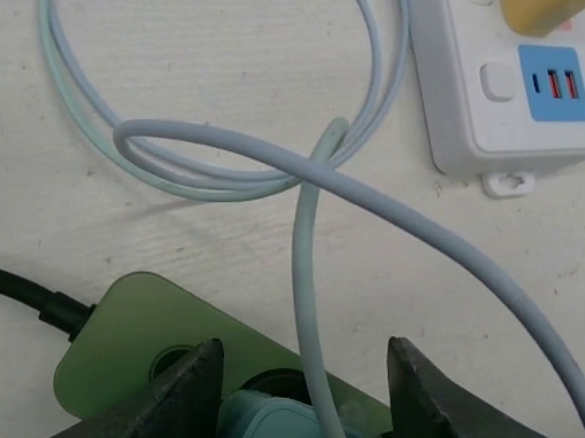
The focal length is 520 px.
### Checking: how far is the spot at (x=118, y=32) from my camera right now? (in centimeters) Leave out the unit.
19.7

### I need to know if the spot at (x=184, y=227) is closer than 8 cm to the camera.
No.

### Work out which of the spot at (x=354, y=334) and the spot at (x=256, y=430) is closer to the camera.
spot at (x=256, y=430)

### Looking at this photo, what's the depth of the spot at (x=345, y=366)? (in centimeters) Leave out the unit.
19.6

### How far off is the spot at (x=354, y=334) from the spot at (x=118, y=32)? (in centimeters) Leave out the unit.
14.0

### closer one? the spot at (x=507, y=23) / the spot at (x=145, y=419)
spot at (x=145, y=419)

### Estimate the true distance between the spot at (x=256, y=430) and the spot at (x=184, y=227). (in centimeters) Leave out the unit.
9.4

